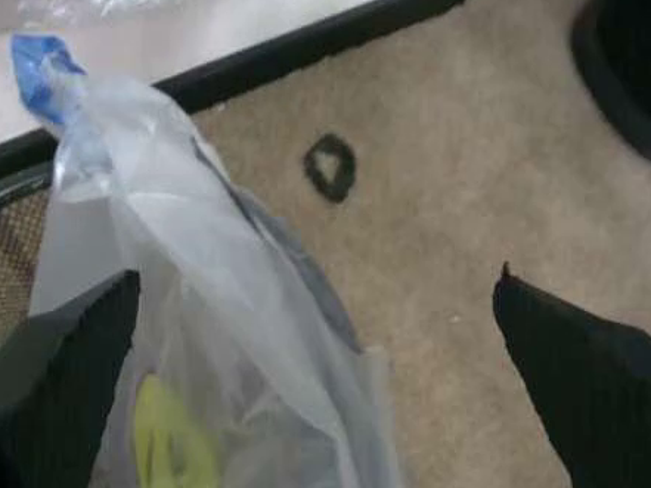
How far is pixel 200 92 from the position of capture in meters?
0.530

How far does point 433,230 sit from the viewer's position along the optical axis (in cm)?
56.8

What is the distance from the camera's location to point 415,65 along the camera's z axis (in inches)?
26.02

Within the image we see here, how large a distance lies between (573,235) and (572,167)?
0.251ft

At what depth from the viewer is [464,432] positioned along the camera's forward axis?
1.605 ft

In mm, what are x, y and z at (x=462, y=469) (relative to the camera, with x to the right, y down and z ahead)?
(133, 166, 474)

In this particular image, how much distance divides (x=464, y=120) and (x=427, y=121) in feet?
0.168

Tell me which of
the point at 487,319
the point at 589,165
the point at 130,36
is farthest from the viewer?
the point at 589,165

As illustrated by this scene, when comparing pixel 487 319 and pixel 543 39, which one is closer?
pixel 487 319

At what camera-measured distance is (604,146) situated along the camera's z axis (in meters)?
0.680

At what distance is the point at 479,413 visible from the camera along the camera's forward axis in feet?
1.642

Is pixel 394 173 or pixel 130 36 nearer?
pixel 130 36

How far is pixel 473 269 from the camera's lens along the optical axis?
0.562 meters

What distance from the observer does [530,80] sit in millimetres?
695

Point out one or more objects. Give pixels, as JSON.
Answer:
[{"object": "thin crinkly see-through garbage bag", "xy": [233, 420]}]

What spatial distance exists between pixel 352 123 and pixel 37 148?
34.9cm

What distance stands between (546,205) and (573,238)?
0.137 feet

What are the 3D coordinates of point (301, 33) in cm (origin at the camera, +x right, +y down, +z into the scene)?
(-3.0, -18.4, 57.6)
